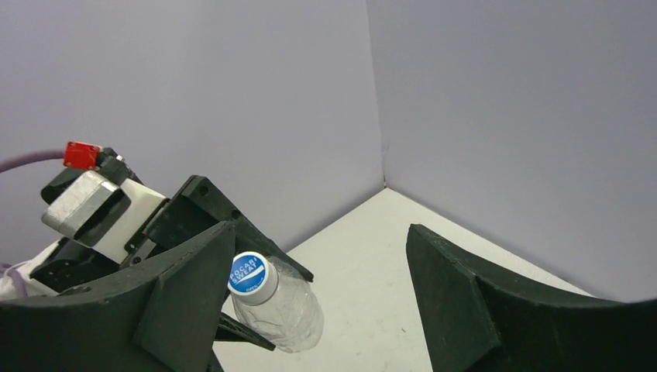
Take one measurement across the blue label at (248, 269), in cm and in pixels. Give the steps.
Physical size ≈ 2.3 cm
Opposite edges: (243, 292), (252, 255)
Size in the image = √((252 - 243)² + (292 - 255)²) = 38 px
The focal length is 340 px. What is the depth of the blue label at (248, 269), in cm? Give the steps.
Distance from the camera = focal length × physical size / size in the image = 340 × 2.3 / 38 = 20.6 cm
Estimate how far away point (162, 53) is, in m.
0.611
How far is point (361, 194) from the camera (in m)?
1.106
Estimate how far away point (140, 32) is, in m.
0.579
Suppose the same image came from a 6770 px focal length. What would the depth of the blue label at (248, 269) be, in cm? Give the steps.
Distance from the camera = focal length × physical size / size in the image = 6770 × 2.3 / 38 = 409.8 cm
